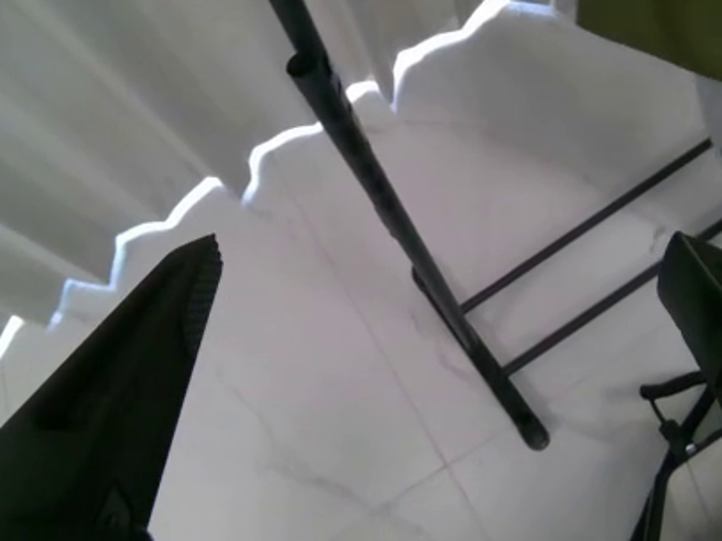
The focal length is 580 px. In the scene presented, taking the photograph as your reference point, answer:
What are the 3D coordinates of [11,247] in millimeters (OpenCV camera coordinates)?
(-713, -47, 1217)

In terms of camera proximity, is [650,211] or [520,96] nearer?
[650,211]

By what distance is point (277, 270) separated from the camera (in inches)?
50.47

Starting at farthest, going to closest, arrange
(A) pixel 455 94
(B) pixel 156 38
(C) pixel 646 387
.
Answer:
(A) pixel 455 94
(B) pixel 156 38
(C) pixel 646 387

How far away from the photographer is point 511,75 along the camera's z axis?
50.63 inches

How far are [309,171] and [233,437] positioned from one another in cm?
61.6

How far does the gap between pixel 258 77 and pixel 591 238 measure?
2.512 feet

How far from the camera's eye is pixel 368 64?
51.47 inches

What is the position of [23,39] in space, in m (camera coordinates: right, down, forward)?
(-0.547, -0.376, 0.963)

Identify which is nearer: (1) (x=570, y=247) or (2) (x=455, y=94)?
(1) (x=570, y=247)

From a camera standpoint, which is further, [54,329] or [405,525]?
[54,329]

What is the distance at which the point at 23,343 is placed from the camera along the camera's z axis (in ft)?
4.636

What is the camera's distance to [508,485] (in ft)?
3.116

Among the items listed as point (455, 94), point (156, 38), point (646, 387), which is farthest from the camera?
point (455, 94)

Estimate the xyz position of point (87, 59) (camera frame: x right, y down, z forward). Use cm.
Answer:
(-46.8, -36.4, 101.4)

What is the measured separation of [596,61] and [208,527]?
4.073 ft

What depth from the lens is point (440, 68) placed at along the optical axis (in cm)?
135.8

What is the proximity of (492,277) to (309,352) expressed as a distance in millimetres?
393

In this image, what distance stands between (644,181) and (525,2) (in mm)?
553

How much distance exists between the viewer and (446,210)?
1204mm

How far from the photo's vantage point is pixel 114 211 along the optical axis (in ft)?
4.443

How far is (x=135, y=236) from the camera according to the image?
1.430 metres

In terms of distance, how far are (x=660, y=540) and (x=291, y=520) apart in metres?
0.613
